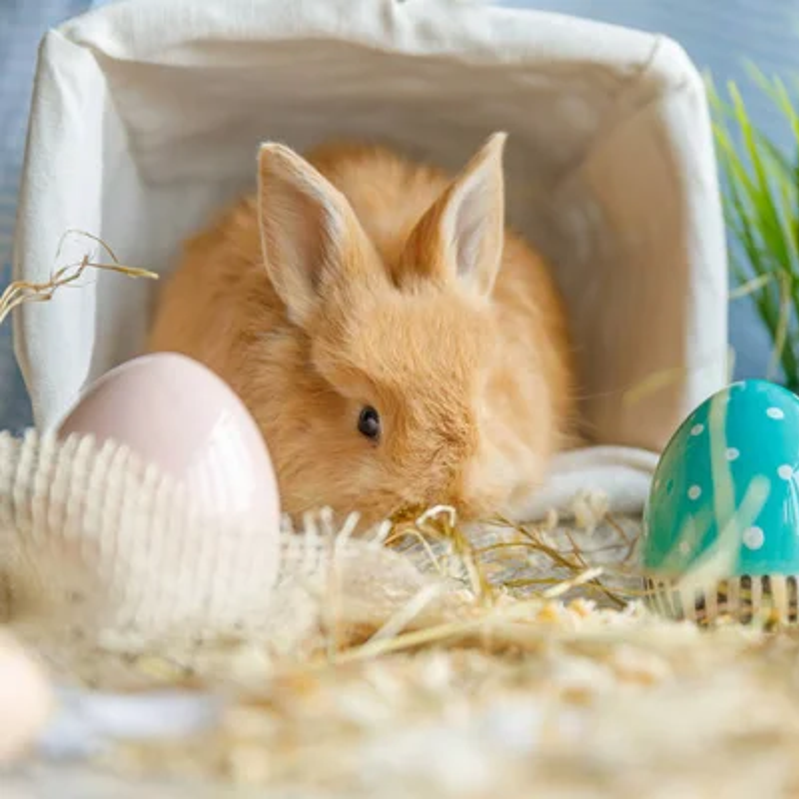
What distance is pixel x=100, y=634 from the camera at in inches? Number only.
17.2
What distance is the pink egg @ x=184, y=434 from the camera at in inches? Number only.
17.7
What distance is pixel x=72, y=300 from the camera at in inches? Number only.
22.1
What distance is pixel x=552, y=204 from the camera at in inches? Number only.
27.5
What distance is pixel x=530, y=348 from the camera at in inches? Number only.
24.5
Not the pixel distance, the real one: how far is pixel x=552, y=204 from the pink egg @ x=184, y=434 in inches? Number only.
10.8
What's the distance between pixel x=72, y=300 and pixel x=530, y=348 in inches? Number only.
5.8
